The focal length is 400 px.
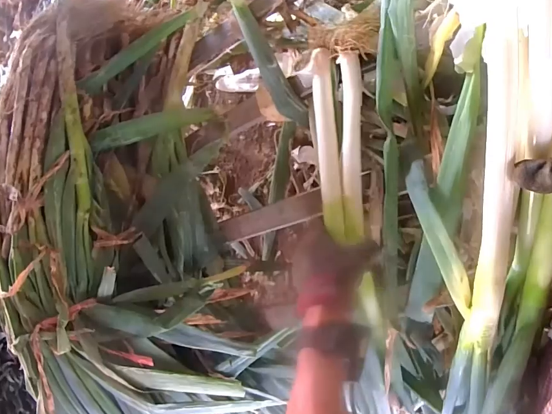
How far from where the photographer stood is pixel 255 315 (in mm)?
632

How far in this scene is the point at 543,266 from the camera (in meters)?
0.292

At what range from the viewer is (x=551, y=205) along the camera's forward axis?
269 mm

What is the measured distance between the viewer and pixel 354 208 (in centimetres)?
47.4

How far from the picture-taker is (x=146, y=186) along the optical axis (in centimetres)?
59.0

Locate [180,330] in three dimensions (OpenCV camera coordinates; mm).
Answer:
(-129, 149, 483)

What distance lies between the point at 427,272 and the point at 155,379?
1.278ft

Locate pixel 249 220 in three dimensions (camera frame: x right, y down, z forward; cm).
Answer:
(-4.2, 2.1, 62.8)

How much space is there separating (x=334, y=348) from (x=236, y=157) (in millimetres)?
713

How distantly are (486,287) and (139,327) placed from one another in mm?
412

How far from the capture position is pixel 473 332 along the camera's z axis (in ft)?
1.084

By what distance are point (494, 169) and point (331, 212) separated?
23.8 cm

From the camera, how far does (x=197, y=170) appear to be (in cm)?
60.2

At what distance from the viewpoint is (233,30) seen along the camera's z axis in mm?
637

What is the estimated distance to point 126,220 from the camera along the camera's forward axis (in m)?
0.571

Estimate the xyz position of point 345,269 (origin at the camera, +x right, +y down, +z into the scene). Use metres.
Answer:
(0.072, 0.065, 0.401)

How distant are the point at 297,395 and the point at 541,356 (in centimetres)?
31.9
